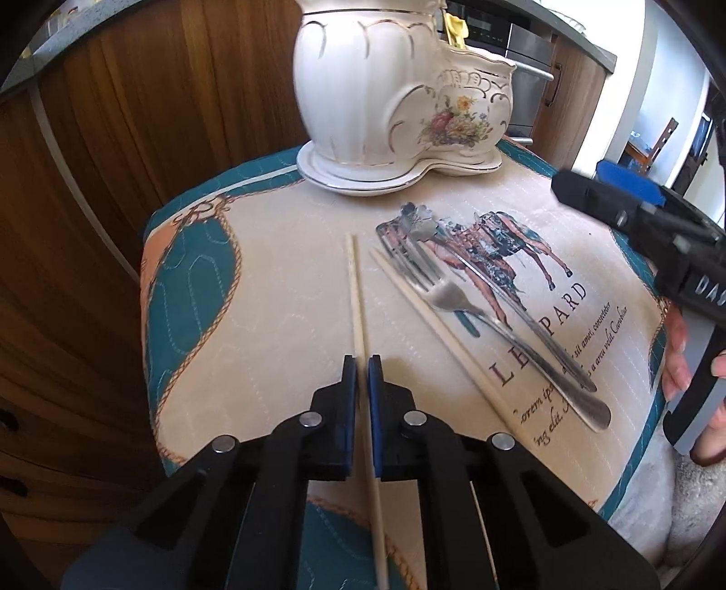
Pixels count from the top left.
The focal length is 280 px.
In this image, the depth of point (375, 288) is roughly 15 cm.
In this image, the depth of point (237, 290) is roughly 15 cm.
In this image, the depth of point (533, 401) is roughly 12 cm.
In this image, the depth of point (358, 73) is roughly 11 cm.
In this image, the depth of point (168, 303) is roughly 14 cm.
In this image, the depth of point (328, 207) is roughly 19 cm.
